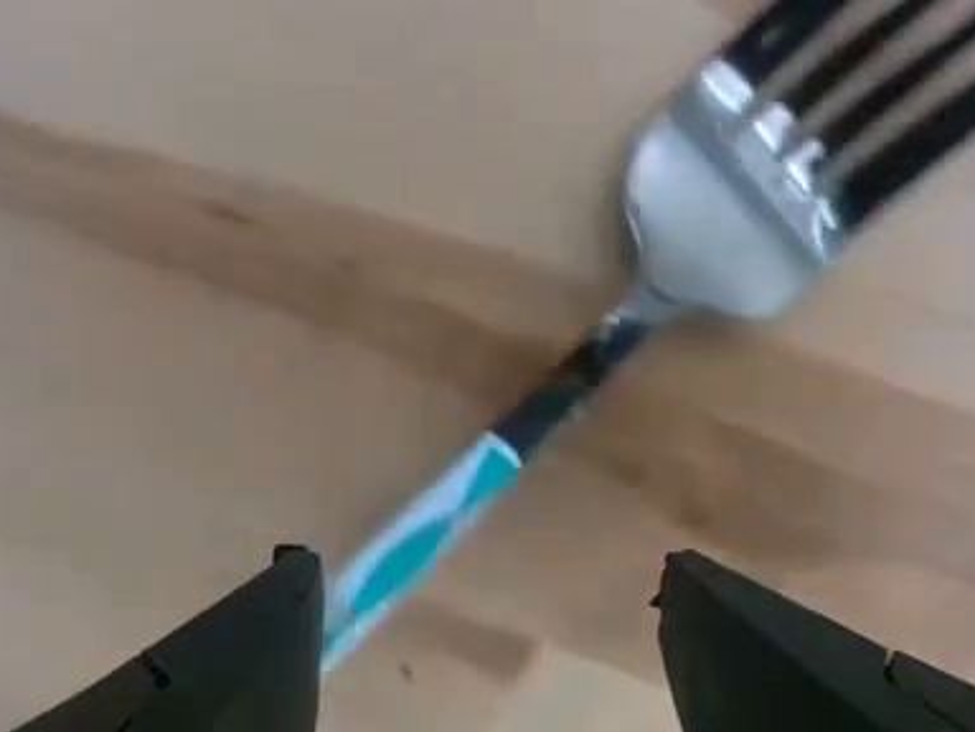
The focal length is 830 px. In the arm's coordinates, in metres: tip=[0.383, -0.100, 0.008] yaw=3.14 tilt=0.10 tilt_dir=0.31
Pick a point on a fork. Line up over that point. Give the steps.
Fork: at (768, 174)
Where the gripper would land: (512, 526)
Gap right in the picture ≈ 0.030 m
Gap up in the picture ≈ 0.052 m
Picture right, in the arm's axes = (cos(yaw), sin(yaw)) = (cos(3.14), sin(3.14)) = (-1.000, 0.002)
Picture up, in the arm's axes = (-sin(yaw), cos(yaw)) = (-0.002, -1.000)
Move = gap right × picture right + gap up × picture up = 0.030 × (-1.000, 0.002) + 0.052 × (-0.002, -1.000) = (-0.030, -0.052) m
New position = tip + move = (0.383, -0.100) + (-0.030, -0.052) = (0.353, -0.152) m
Length of the move = √((-0.030)² + (-0.052)²) = 0.060 m
Lined up already (within 0.02 m)? 0.060 ≥ 0.02, so no
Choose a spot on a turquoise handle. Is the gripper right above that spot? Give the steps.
Turquoise handle: at (394, 562)
Where the gripper would land: (512, 526)
Gap right in the picture ≈ -0.017 m
Gap up in the picture ≈ -0.003 m
Picture right, in the arm's axes = (cos(yaw), sin(yaw)) = (cos(3.14), sin(3.14)) = (-1.000, 0.002)
Picture up, in the arm's axes = (-sin(yaw), cos(yaw)) = (-0.002, -1.000)
Move = gap right × picture right + gap up × picture up = -0.017 × (-1.000, 0.002) + (-0.003) × (-0.002, -1.000) = (0.017, 0.003) m
New position = tip + move = (0.383, -0.100) + (0.017, 0.003) = (0.400, -0.097) m
Length of the move = √(0.017² + 0.003²) = 0.017 m
Lined up (within 0.02 m)? 0.017 < 0.02, so yes
